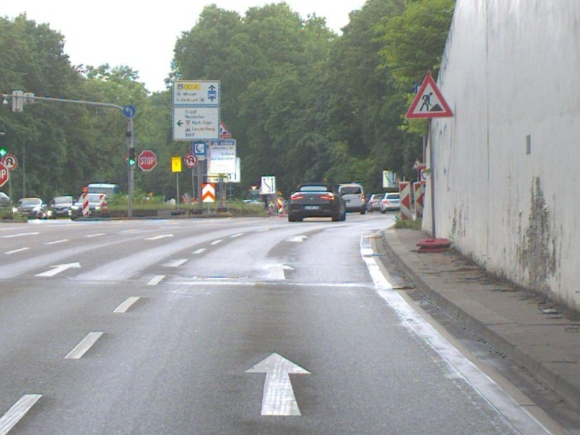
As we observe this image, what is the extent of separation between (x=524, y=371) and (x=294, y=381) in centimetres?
214

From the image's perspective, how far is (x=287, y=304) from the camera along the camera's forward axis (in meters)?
25.4

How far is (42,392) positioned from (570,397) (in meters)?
3.43

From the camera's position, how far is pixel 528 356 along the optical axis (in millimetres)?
18655

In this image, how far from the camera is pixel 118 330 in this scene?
20950mm

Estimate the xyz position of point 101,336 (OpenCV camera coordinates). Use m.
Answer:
(-1.59, 1.00, 20.10)

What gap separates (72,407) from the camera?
14.4m

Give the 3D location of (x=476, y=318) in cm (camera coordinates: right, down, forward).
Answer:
(183, 98, 2345)

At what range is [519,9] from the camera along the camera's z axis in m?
30.2

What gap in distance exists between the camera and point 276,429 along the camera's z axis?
1352 cm

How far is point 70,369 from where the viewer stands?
55.9ft

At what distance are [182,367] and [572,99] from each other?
8105 mm

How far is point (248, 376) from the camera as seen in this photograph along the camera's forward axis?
16702mm

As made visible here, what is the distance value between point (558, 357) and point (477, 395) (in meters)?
1.93

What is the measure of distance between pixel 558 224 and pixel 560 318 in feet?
13.5

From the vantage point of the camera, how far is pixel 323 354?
62.1ft

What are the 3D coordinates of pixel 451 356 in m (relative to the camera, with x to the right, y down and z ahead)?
(1.28, 1.10, 19.05)
